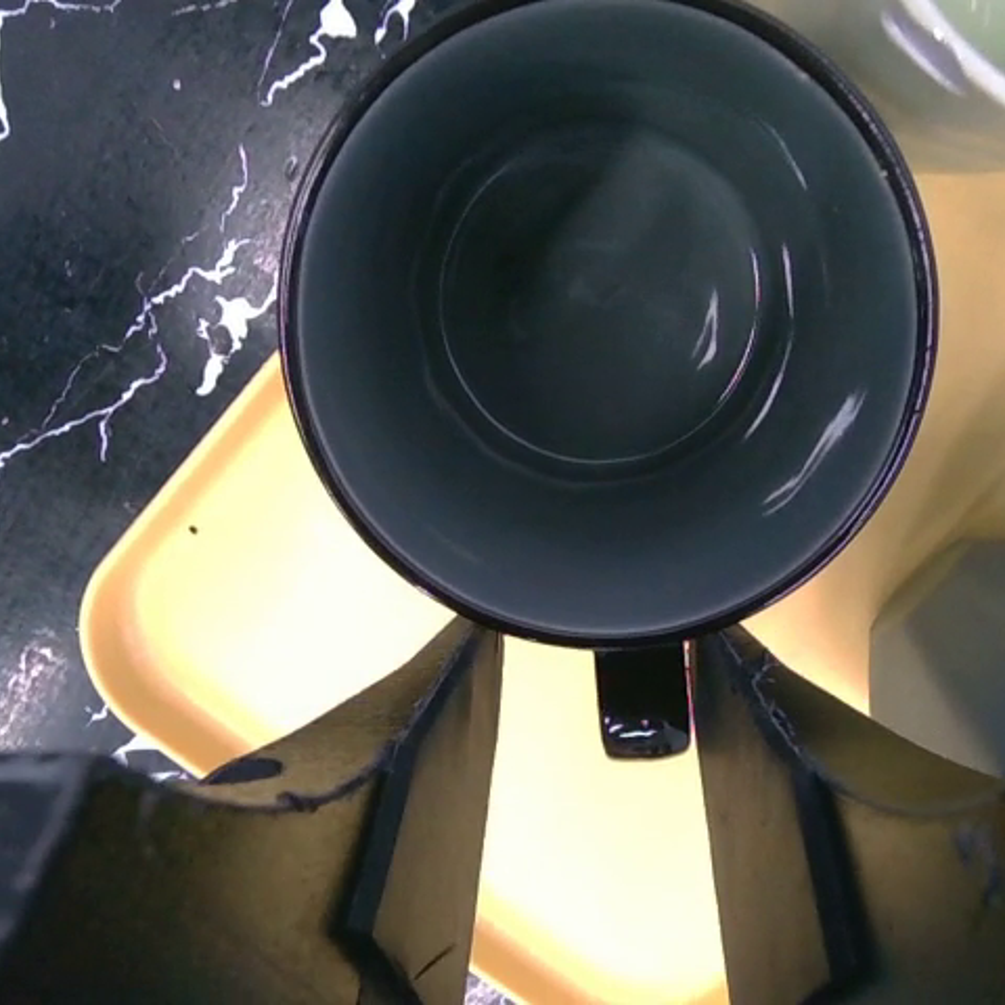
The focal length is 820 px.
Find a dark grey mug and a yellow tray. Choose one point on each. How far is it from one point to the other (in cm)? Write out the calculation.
Dark grey mug: at (606, 308), depth ≈ 14.6 cm
Yellow tray: at (233, 616), depth ≈ 21.7 cm
Gap in the image plane ≈ 11.8 cm
Depth gap = 21.7 − 14.6 = 7.1 cm
Distance = √(gap in the image plane² + depth gap²) = √(11.8² + 7.1²) = 13.8 cm
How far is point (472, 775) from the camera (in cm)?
11.2
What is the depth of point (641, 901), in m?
0.247
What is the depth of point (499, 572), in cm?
12.5
